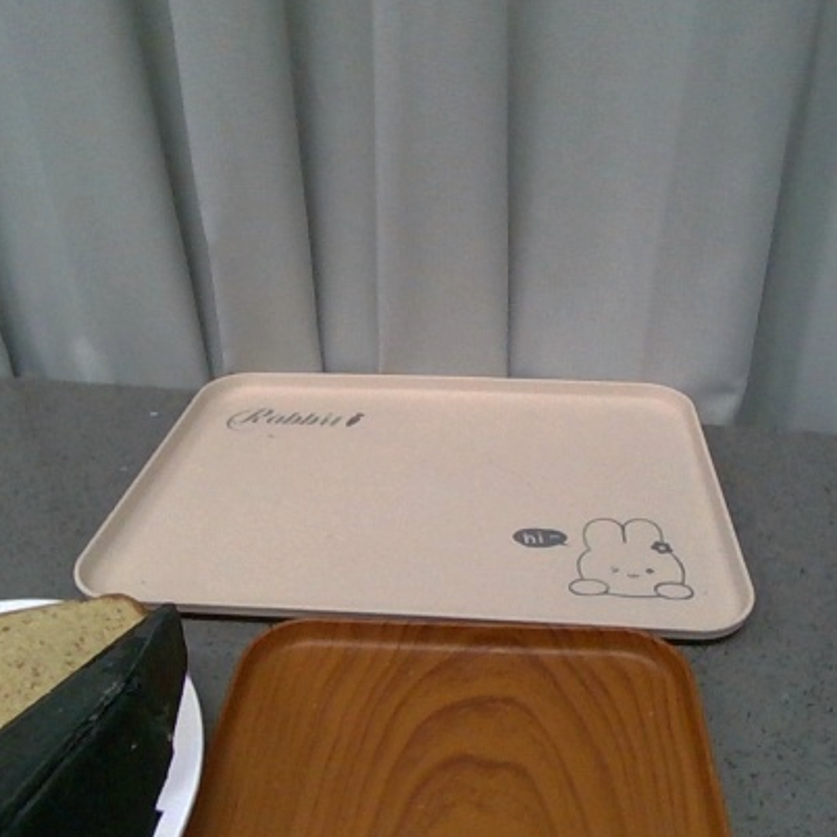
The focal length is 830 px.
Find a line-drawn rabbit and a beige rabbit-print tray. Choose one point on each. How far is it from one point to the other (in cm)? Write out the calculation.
Line-drawn rabbit: pixel (629, 559), depth ≈ 48.6 cm
Beige rabbit-print tray: pixel (300, 492), depth ≈ 55.1 cm
Gap across the image ≈ 20.7 cm
Depth gap = 55.1 - 48.6 = 6.5 cm
Straight-line distance = √(gap across the image² + depth gap²) = √(20.7² + 6.5²) = 21.7 cm
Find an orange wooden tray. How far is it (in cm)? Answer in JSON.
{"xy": [407, 773], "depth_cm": 36.5}
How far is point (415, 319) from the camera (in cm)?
62.4
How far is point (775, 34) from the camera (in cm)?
50.0
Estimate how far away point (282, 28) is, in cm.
53.4
